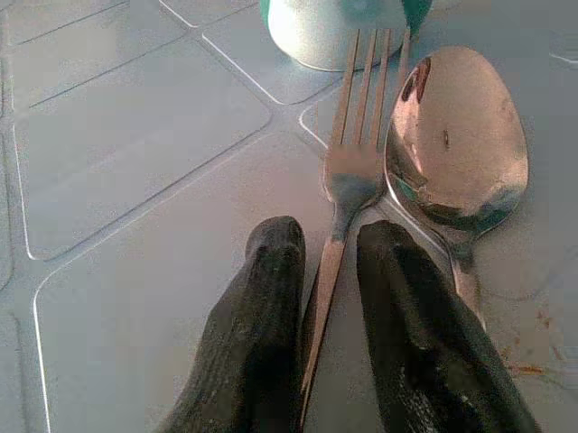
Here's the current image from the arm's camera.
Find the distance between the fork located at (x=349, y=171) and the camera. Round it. 12 cm
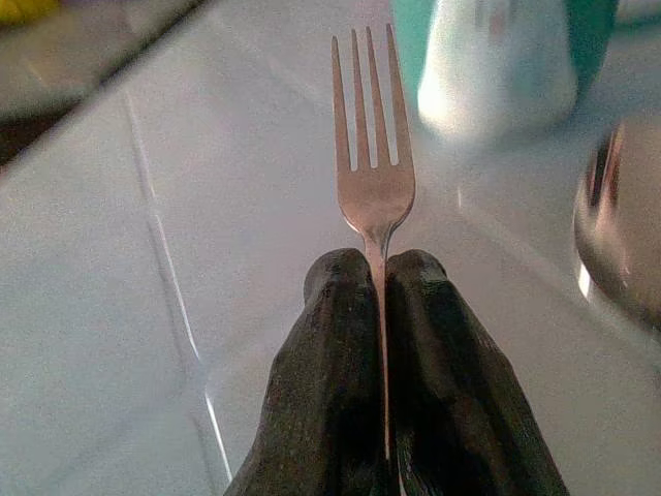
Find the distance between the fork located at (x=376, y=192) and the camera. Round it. 12 cm
